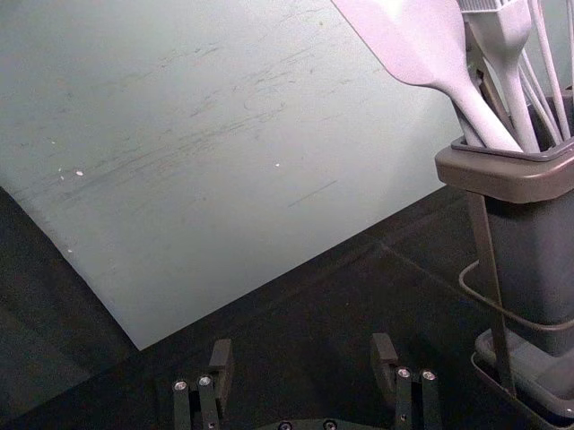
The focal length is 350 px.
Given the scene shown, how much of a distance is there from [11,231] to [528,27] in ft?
2.183

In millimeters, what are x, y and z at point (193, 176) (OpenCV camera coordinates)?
(-175, -60, 650)

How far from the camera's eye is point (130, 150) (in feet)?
1.984

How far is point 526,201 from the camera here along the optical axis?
134 mm

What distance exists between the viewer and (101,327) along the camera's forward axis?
24.54 inches

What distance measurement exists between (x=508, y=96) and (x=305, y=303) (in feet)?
0.896

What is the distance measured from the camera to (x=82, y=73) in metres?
0.551

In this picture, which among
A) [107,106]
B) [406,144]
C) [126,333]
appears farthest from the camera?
[406,144]

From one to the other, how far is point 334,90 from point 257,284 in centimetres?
42.6

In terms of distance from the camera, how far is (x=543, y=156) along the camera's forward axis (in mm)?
134

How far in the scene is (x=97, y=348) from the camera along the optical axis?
617 millimetres

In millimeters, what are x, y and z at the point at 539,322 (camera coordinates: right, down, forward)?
(126, 57, 176)

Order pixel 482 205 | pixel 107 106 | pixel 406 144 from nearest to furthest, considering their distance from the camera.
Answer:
pixel 482 205 → pixel 107 106 → pixel 406 144

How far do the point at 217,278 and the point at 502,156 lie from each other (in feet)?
2.104

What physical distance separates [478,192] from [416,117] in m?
0.670

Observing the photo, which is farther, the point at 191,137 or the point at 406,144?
the point at 406,144

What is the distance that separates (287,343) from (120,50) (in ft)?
1.697

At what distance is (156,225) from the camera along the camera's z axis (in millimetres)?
654

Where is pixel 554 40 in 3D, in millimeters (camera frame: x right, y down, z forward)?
(640, -406, 842)

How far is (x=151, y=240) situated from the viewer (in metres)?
0.658

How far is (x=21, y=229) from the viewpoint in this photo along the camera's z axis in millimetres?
548

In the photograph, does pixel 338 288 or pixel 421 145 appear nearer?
pixel 338 288

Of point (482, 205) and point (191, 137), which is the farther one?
point (191, 137)
